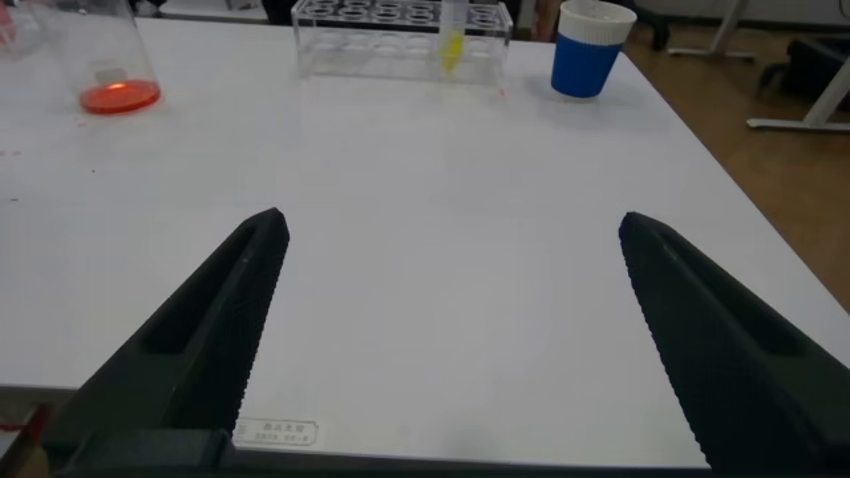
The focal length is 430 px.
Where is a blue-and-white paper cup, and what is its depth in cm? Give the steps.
Location: (594, 24)
Edges: (557, 45), (617, 53)
Size in pixels = √((617 − 557)² + (53 − 45)²) = 61 px
Real size ≈ 6.3 cm
Distance = focal length × real size / size in pixels = 430 × 6.3 / 61 = 44.4 cm
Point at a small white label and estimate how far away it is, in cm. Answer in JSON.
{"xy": [258, 432], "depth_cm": 20.7}
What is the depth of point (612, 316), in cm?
27.0
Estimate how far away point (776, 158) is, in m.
1.85
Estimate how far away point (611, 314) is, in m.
0.27
